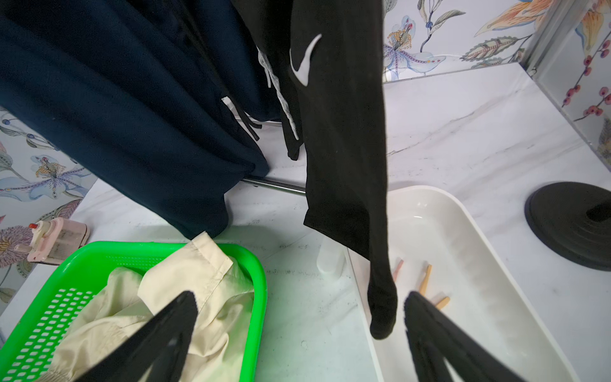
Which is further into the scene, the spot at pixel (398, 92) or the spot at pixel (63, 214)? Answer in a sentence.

The spot at pixel (63, 214), it's more distant.

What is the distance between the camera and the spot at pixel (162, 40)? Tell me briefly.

Roughly 9.8in.

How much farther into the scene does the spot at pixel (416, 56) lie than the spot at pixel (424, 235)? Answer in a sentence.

The spot at pixel (416, 56) is farther by 8.2in.

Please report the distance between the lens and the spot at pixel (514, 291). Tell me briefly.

Roughly 8.7in.

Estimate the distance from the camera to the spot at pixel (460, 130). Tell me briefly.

Somewhere near 16.4in.

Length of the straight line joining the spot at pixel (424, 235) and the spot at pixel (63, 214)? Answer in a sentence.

My estimate is 36.2in.

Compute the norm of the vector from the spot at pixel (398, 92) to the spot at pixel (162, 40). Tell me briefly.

Around 19.1in.

